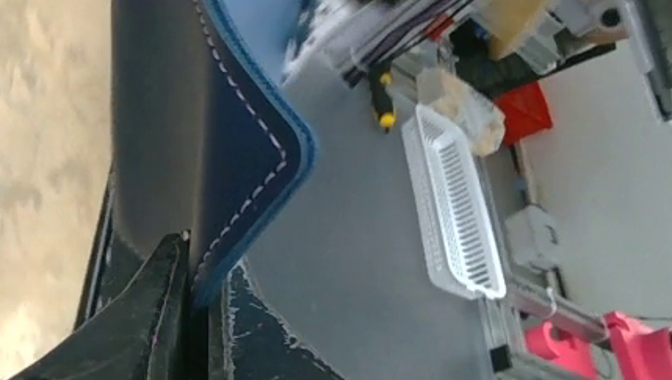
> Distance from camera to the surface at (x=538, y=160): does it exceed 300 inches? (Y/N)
N
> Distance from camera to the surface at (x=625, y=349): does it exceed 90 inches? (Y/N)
N
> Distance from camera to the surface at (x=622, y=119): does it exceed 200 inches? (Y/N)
N
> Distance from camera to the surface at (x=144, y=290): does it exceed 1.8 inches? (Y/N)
Y
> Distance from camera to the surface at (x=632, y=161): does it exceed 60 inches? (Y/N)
Y
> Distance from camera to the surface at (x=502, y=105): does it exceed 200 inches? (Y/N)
N
